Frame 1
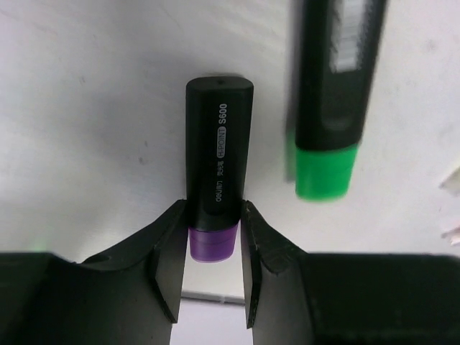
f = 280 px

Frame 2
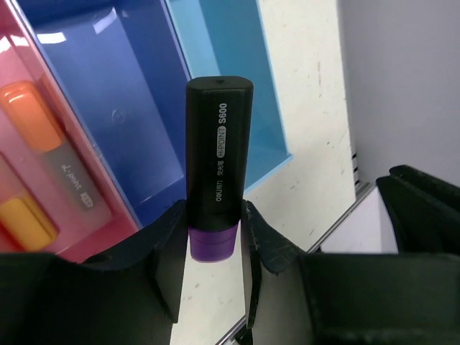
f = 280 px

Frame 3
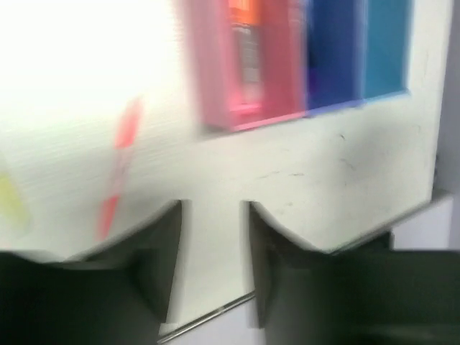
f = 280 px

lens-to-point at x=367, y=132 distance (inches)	16
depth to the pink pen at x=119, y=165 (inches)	10
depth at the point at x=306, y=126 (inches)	14
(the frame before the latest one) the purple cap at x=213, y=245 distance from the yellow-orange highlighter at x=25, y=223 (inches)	5
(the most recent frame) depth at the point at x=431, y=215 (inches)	21
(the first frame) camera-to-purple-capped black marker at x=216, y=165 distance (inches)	4
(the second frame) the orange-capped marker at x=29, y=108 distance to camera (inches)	7
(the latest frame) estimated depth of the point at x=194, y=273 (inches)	13
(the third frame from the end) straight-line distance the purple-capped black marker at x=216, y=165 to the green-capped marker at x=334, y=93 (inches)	2
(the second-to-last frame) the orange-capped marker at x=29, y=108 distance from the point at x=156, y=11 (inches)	4
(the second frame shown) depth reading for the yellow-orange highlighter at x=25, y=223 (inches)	7
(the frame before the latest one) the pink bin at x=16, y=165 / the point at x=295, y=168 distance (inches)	12
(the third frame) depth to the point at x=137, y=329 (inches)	3
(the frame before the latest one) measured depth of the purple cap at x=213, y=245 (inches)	6
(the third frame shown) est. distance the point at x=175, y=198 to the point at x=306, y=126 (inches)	7
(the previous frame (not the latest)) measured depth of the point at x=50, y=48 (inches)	7
